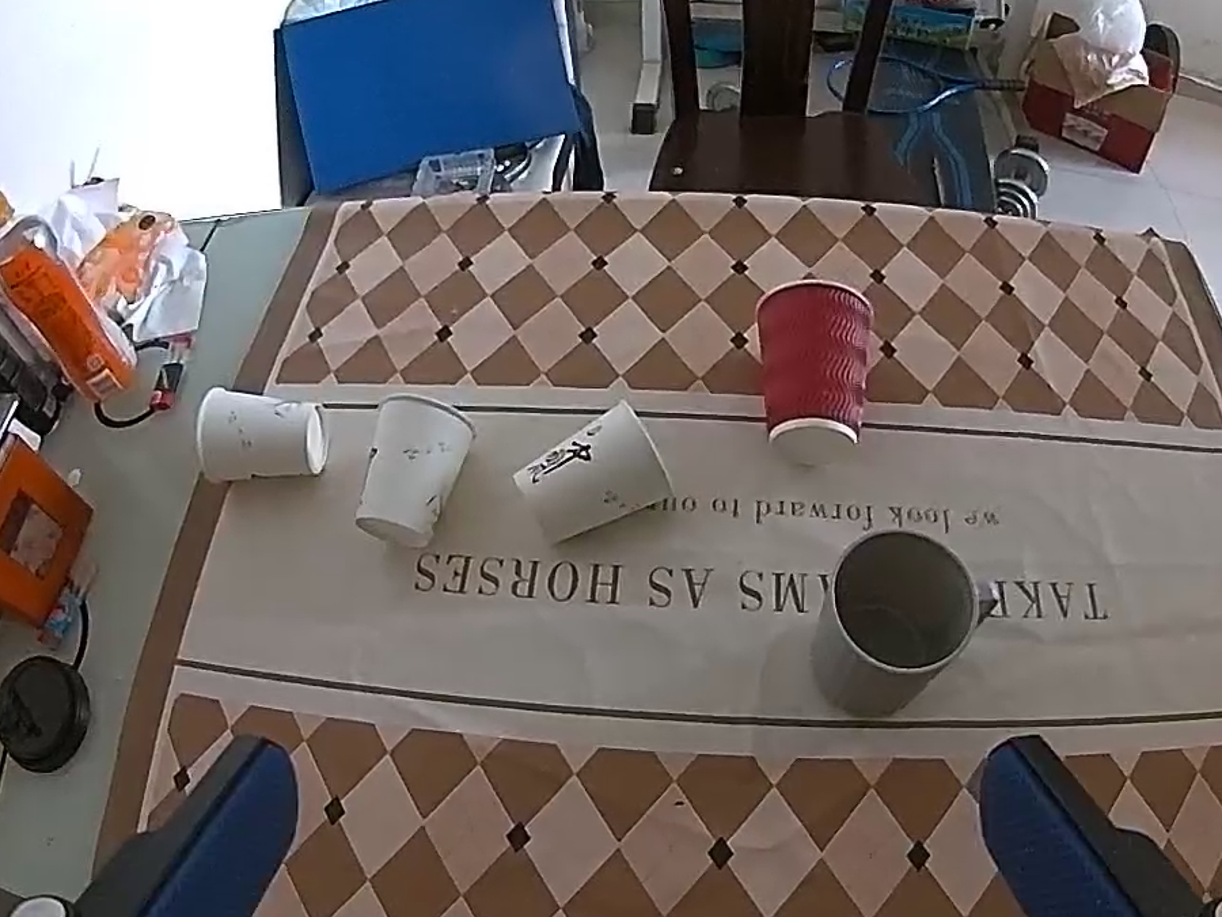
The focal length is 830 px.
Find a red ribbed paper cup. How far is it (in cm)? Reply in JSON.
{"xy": [815, 375], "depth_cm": 55.8}
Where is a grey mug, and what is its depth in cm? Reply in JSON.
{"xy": [894, 620], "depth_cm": 49.6}
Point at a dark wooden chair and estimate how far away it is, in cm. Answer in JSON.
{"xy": [771, 26], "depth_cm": 122.9}
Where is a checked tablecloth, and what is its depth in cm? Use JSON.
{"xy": [710, 841], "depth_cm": 46.9}
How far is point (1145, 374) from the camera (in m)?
0.632
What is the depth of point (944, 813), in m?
0.466
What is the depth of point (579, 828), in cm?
47.7
